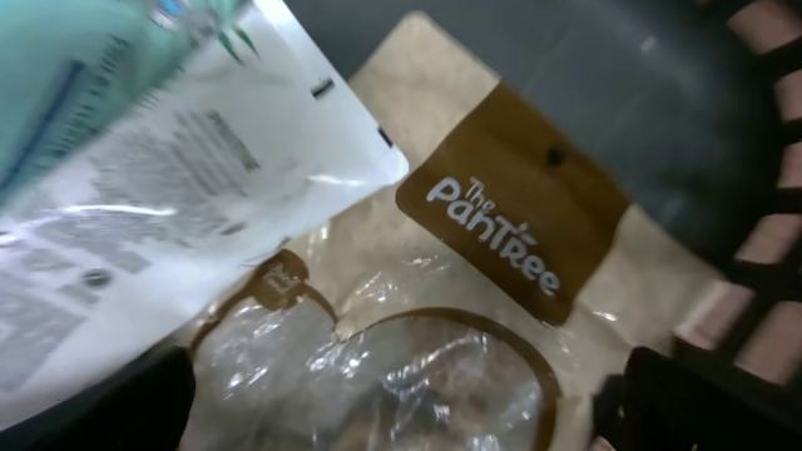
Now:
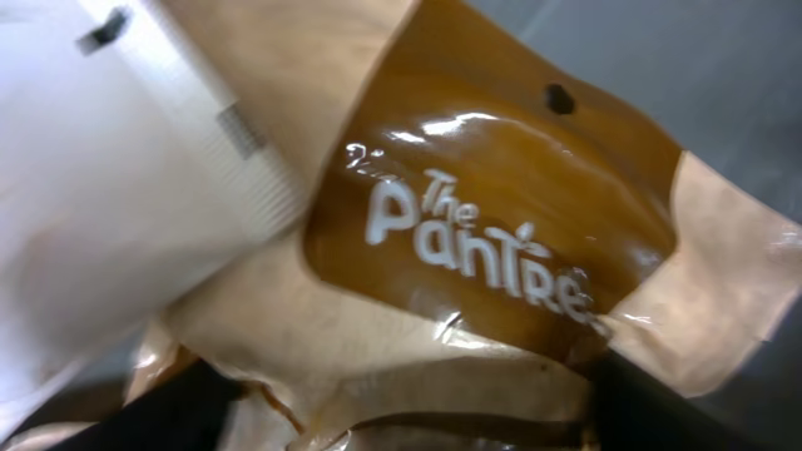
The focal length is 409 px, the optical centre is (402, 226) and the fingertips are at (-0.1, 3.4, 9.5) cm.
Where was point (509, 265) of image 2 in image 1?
[499, 236]
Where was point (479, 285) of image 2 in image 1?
[474, 236]
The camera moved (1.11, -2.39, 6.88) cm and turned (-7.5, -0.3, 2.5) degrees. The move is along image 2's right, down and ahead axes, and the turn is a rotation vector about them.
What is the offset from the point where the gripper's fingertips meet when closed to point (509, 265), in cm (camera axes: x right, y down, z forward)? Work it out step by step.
Match in image 1: (499, 236)
Lens distortion: small
Corrected for the turn = (499, 236) rotated by (7.5, 0.3, -2.5) degrees = (501, 178)
Disparity in y = 178 - 265 = -87 px
Pixels from centre = 178 - 226 = -48 px
Depth = (focal length × move down - pixels from centre × move ahead) / disparity = (409 × (-2.39) - (-48) × 6.88) / (-87) = (-977.51 - (-330.24)) / (-87) = -647.27 / (-87) = 7.4 cm
Right of the camera = (x - centre x) × depth / focal length = (509 - 402) × 7.4 / 409 = 1.9 cm
Down from the camera = (y - centre y) × depth / focal length = (265 - 226) × 7.4 / 409 = 0.7 cm
Offset = (right, down, depth) - fingertips = (1.9, 0.7, 7.4) - (-0.1, 3.4, 9.5) = (2.0, -2.7, -2.1) cm
Between the fingers? no
